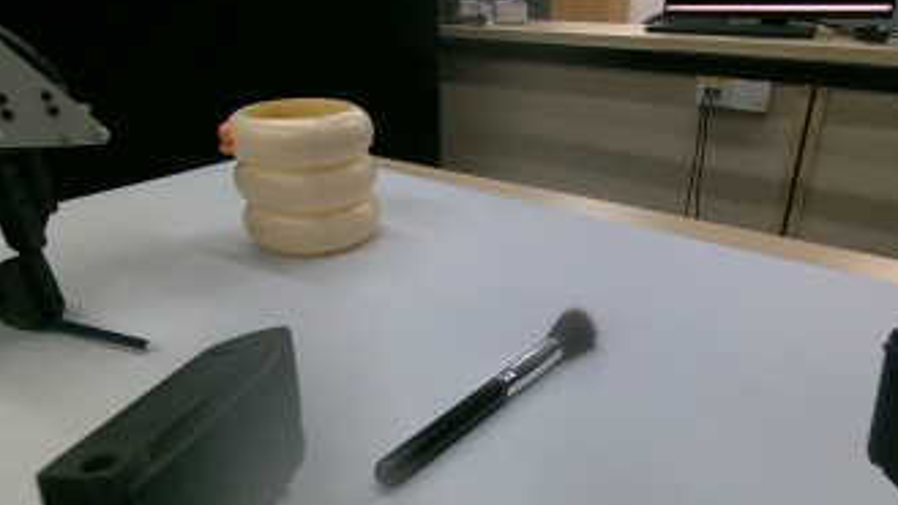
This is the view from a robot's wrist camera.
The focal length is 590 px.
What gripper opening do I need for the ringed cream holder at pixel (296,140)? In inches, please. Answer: 3.8
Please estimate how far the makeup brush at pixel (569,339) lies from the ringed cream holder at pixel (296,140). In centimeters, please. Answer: 23.0
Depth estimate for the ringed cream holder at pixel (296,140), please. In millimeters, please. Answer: 392
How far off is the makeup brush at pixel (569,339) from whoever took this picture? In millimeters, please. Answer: 321
